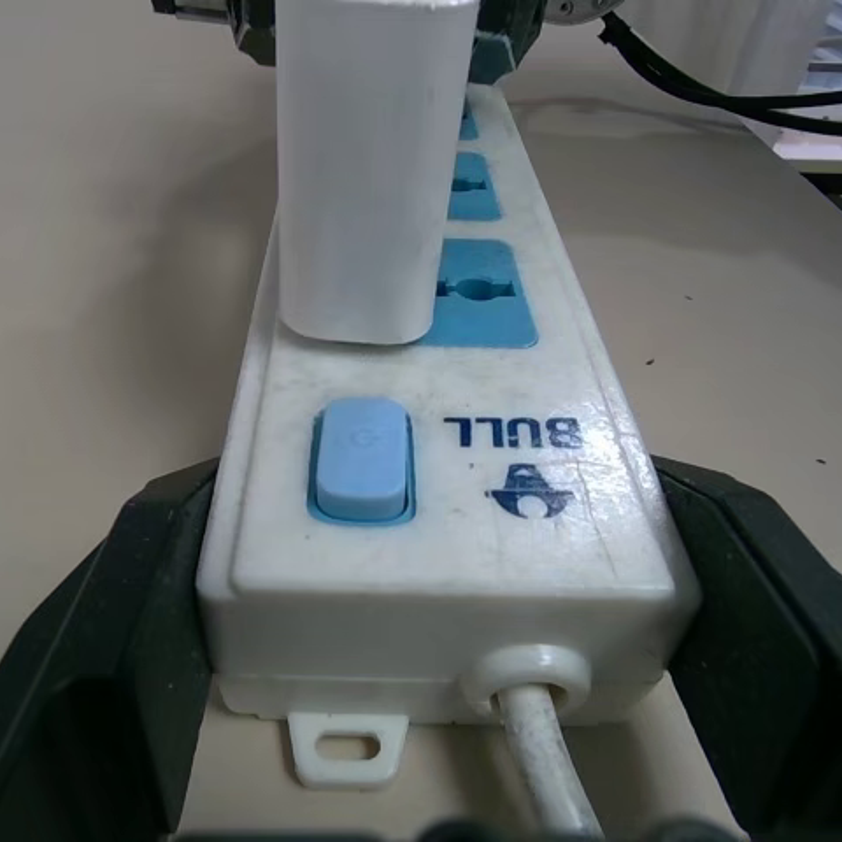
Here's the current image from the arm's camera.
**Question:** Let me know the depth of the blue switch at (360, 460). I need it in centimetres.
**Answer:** It's about 8.4 centimetres away.

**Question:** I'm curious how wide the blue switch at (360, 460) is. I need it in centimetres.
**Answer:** The blue switch at (360, 460): about 1.2 centimetres.

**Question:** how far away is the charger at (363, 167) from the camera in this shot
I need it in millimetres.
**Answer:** It's roughly 85 millimetres from the lens.

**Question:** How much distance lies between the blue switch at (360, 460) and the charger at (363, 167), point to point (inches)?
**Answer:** About 1.4 inches apart.

